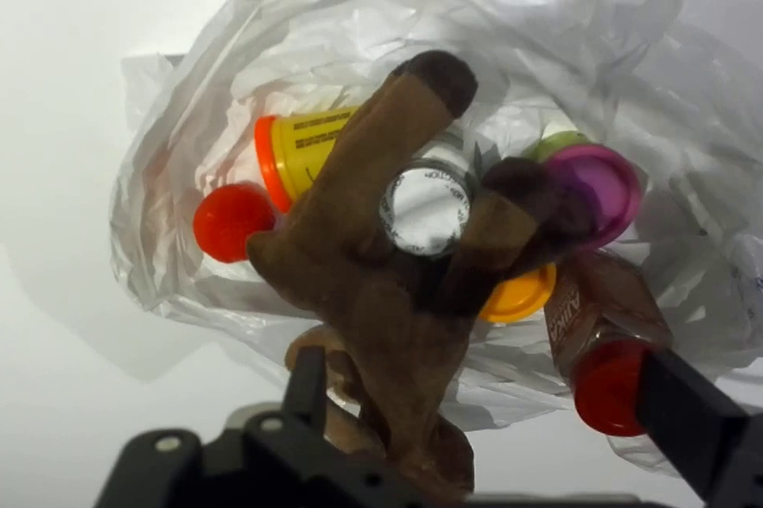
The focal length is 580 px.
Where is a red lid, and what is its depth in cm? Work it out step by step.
Pixel: (605, 372)
Edges: (605, 433), (613, 341)
Span in the image = √((613 − 605)² + (433 − 341)²) = 92 px
True span ≈ 4.0 cm
Depth = focal length × true span / span in the image = 580 × 4.0 / 92 = 25.2 cm
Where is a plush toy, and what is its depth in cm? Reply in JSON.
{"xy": [398, 301], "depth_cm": 22.9}
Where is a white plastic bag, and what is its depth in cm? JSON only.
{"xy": [658, 92], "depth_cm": 25.4}
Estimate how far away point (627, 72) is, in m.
0.24
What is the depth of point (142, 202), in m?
0.31
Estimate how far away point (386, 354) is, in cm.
22.2
